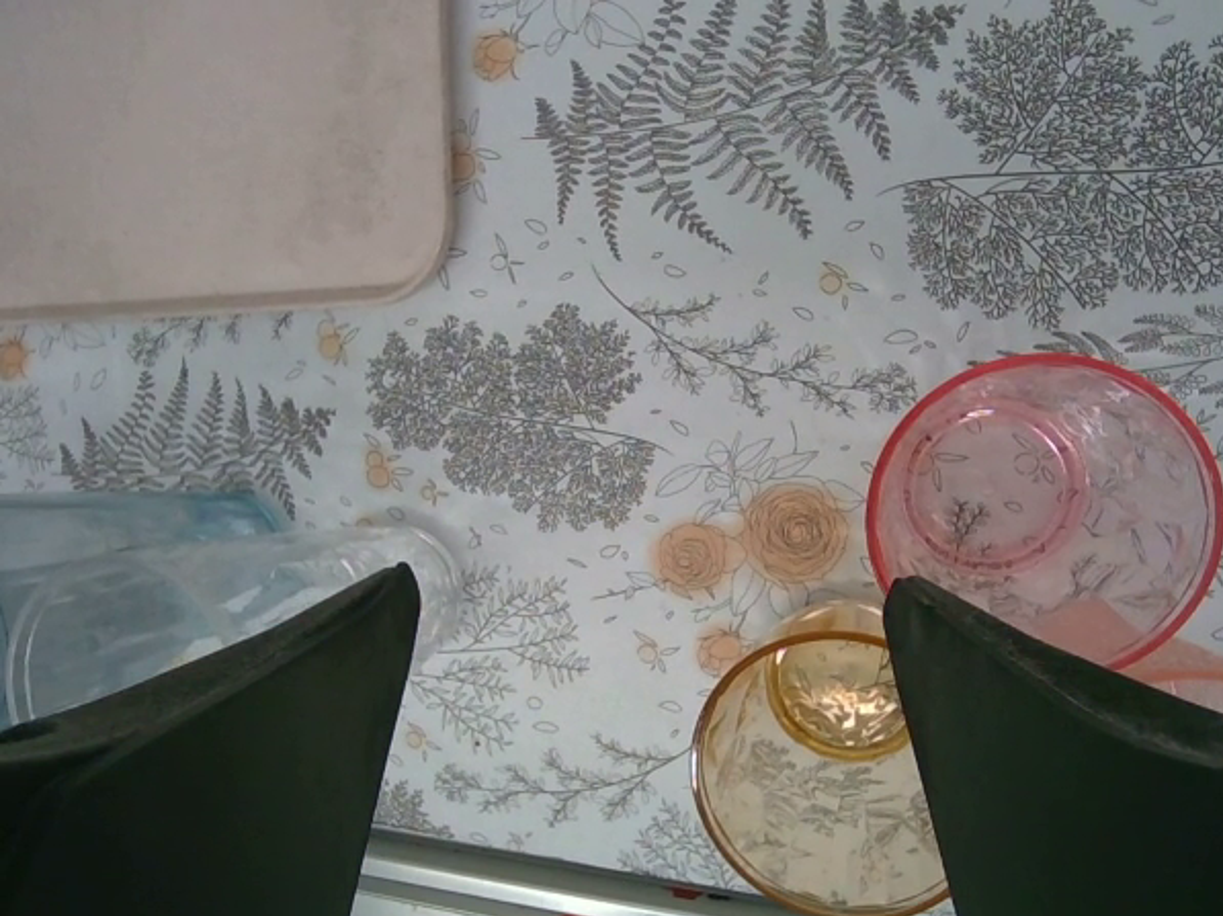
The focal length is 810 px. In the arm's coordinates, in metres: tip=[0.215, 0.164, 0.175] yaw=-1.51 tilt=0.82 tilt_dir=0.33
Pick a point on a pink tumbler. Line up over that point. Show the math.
Pink tumbler: pixel (1045, 503)
Spot straight below the gripper: (776, 503)
Gap right in the image ≈ 0.094 m
Gap up in the image ≈ 0.003 m
Image right, in the arm's axes = (cos(yaw), sin(yaw)) = (cos(-1.51), sin(-1.51)) = (0.061, -0.998)
Image up, in the arm's axes = (-sin(yaw), cos(yaw)) = (0.998, 0.061)
Move = gap right × image right + gap up × image up = 0.094 × (0.061, -0.998) + 0.003 × (0.998, 0.061) = (0.009, -0.094) m
Goal = tip + move = (0.215, 0.164) + (0.009, -0.094) = (0.224, 0.070) m
Length of the move = √(0.009² + (-0.094)²) = 0.094 m
Lined up before moving (within 0.02 m)? 0.094 ≥ 0.02, so no
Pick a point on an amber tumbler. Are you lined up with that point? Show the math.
Amber tumbler: pixel (820, 769)
Spot straight below the gripper: (776, 503)
Gap right in the image ≈ 0.019 m
Gap up in the image ≈ -0.103 m
Image right, in the arm's axes = (cos(yaw), sin(yaw)) = (cos(-1.51), sin(-1.51)) = (0.061, -0.998)
Image up, in the arm's axes = (-sin(yaw), cos(yaw)) = (0.998, 0.061)
Move = gap right × image right + gap up × image up = 0.019 × (0.061, -0.998) + (-0.103) × (0.998, 0.061) = (-0.102, -0.025) m
Goal = tip + move = (0.215, 0.164) + (-0.102, -0.025) = (0.113, 0.139) m
Length of the move = √((-0.102)² + (-0.025)²) = 0.105 m
Lined up (within 0.02 m)? 0.105 ≥ 0.02, so no
